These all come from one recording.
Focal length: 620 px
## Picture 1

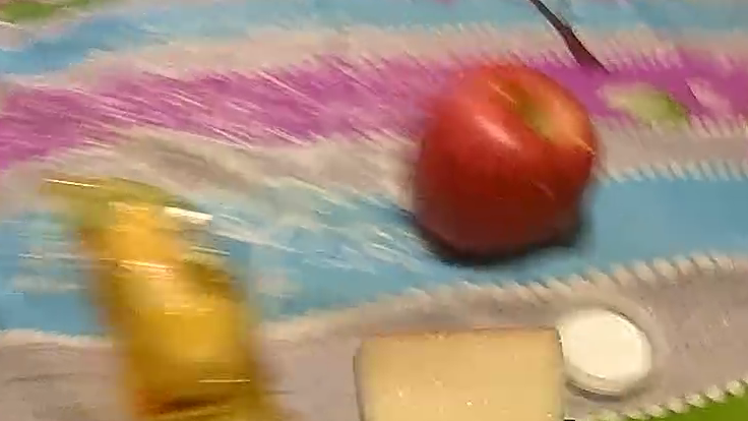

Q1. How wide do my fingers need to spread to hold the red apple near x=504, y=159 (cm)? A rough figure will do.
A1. 7

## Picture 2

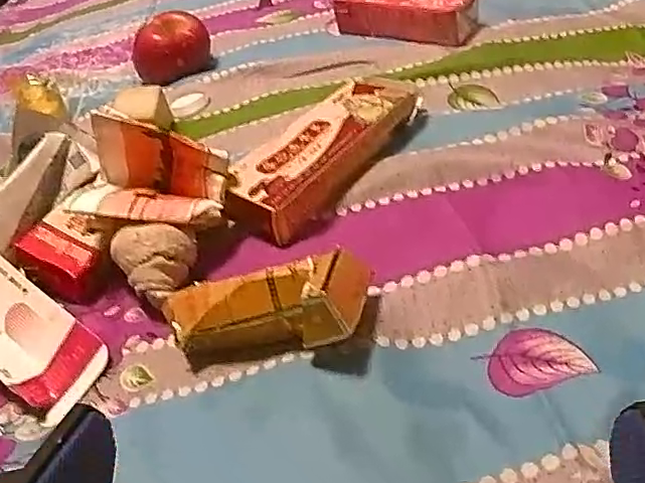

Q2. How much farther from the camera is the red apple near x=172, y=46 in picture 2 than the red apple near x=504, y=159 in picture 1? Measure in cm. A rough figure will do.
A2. 32

